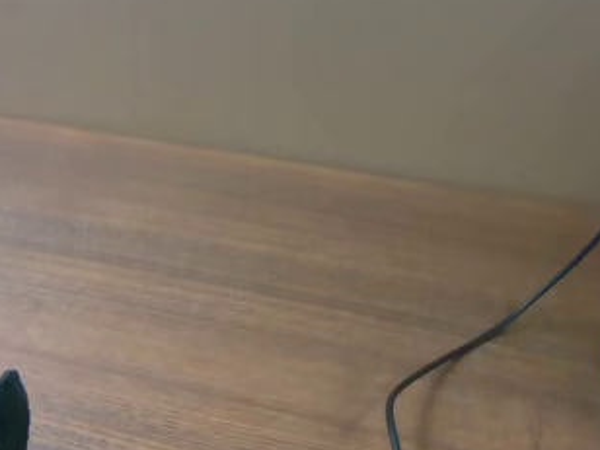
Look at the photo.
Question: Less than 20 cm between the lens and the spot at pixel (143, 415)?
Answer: No

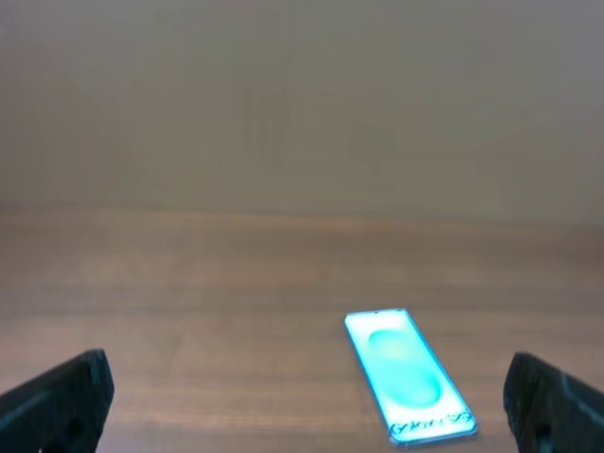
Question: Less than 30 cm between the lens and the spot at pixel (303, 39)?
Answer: No

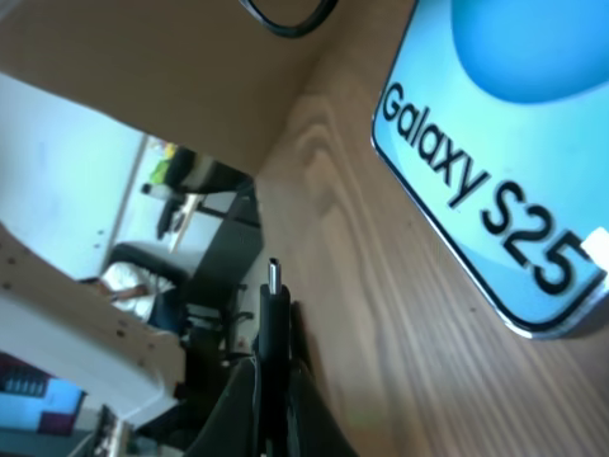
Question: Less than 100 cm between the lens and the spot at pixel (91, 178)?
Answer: No

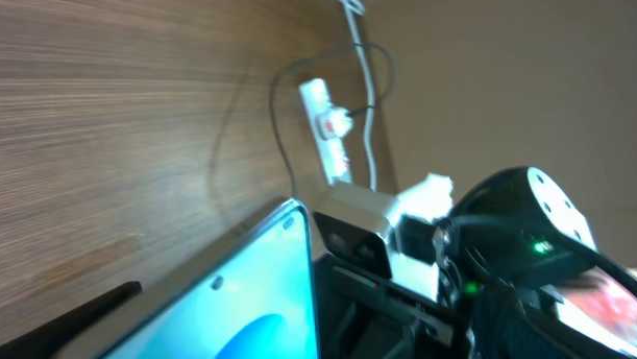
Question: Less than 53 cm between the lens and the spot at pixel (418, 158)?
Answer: No

